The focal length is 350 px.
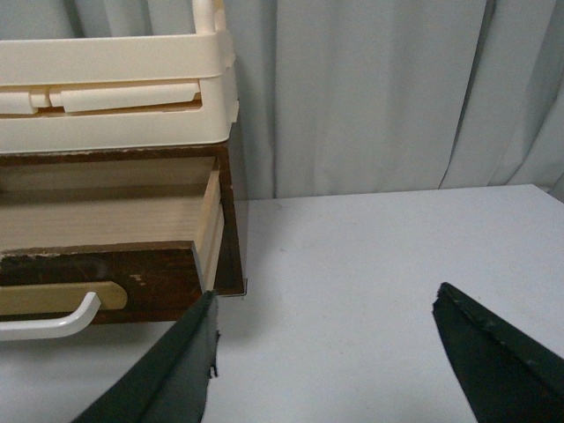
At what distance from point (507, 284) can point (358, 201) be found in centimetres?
30.5

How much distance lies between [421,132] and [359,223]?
0.21 metres

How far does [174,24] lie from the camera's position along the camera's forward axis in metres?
0.54

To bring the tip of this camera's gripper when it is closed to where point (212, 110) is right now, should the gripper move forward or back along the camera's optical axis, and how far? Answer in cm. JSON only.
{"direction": "forward", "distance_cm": 26.1}

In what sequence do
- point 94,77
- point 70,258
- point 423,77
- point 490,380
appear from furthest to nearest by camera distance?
point 423,77 > point 94,77 > point 70,258 > point 490,380

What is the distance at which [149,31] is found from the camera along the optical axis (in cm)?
56.0

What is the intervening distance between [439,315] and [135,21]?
2.040 ft

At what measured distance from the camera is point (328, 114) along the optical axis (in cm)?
63.5

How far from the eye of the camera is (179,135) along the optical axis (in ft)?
1.21

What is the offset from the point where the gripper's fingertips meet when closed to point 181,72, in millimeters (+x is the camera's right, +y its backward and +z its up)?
(-106, -237, 161)

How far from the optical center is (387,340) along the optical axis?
0.42 meters

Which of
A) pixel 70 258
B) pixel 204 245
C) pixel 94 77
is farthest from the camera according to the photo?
pixel 94 77

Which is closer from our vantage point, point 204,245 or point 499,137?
point 204,245

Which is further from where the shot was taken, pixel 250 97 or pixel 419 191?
pixel 419 191

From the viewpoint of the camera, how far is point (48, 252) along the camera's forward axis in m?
0.25

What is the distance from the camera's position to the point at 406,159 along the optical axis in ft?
2.30

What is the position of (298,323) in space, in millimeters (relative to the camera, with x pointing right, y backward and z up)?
(20, -449, -138)

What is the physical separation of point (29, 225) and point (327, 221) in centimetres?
45.7

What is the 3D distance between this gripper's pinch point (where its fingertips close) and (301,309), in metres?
0.38

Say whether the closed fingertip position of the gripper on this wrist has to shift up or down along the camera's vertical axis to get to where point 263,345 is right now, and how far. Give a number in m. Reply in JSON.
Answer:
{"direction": "down", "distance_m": 0.134}

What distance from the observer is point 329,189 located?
73.4cm

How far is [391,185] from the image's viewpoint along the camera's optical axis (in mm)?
737

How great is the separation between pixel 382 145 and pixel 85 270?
0.57 m

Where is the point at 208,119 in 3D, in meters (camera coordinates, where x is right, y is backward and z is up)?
(-0.077, -0.364, 0.100)

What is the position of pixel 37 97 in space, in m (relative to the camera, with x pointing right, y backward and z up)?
(-0.241, -0.341, 0.116)

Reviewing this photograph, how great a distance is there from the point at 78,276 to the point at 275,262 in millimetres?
332

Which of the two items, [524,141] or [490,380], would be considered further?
[524,141]
